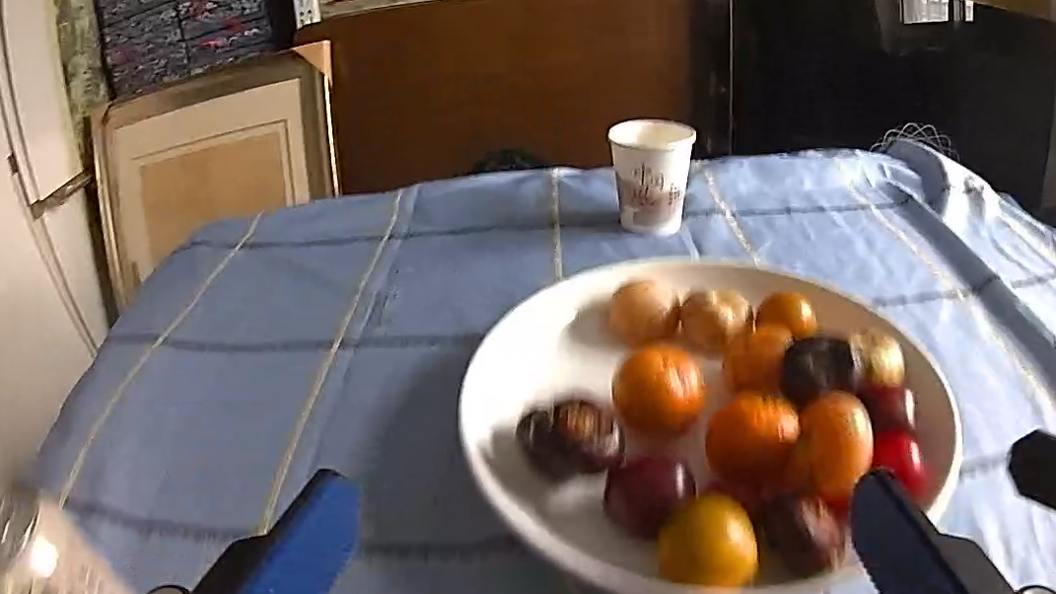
Input: The white oval plate at (553, 345) doesn't move, so does the red tomato at (898, 452) have to travel farther from the camera or closer to the camera to get to it?
Output: farther
Input: I need the red tomato at (898, 452) at the white oval plate at (553, 345). Do I move it left or right in the picture?
Output: left
Input: Would the robot find the paper cup too wide for its fingers, which open to 0.13 m?
Output: No
Input: Does sliding the paper cup across to the chestnut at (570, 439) bring it closer to the camera or take it farther from the camera?
Output: closer
Input: in the photo, does the chestnut have to go down or up to get to the white oval plate at (553, 345)?
Output: up
Input: Is the chestnut too wide for a 0.02 m grip?
Output: Yes
Input: Measured from the white oval plate at (553, 345), is the red tomato at (898, 452) up or down in the camera frame?
Output: down
Input: right or left: where does the chestnut have to go to get to the red tomato at (898, 452)?
Output: right
